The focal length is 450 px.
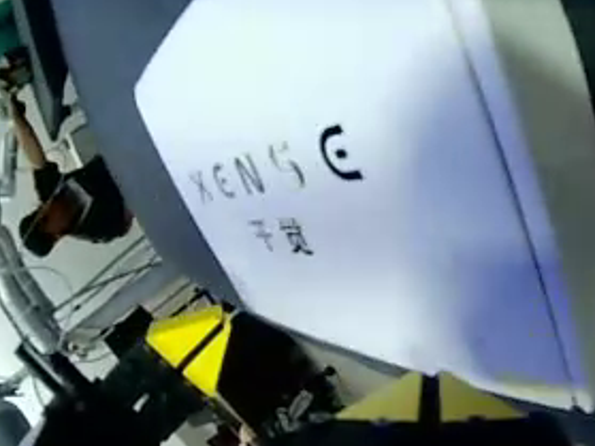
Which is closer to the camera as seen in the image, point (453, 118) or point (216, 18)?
point (453, 118)

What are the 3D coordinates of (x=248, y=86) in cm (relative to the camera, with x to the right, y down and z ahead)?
(-1.6, -4.0, 12.9)

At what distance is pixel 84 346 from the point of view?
5.390 feet

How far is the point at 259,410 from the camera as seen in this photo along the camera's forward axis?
2.695m

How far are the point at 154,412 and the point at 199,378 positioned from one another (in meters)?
0.037

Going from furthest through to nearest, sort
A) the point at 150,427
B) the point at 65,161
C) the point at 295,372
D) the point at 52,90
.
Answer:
the point at 295,372 → the point at 65,161 → the point at 52,90 → the point at 150,427

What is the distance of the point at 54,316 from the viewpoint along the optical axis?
5.615 feet

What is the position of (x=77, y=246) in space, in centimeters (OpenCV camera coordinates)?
(-148.4, 16.6, 272.3)

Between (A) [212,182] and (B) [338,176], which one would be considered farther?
(A) [212,182]

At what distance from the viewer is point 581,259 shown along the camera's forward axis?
3.32 inches

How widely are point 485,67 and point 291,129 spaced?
0.206 ft

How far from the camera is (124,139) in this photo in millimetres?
500

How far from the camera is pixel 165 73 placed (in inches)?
6.96

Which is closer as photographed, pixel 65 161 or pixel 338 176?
pixel 338 176

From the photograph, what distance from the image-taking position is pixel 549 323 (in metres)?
0.088

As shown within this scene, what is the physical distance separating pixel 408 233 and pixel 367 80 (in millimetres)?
40

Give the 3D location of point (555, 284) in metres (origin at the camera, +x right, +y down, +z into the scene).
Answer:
(0.053, 0.014, 0.082)

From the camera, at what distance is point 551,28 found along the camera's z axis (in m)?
0.079

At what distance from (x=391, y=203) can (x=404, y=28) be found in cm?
4.4

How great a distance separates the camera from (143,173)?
19.41 inches

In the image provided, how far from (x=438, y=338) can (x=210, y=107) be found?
11.0 centimetres

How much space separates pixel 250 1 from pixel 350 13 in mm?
37

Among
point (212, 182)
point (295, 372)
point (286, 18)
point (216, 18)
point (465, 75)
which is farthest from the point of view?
point (295, 372)
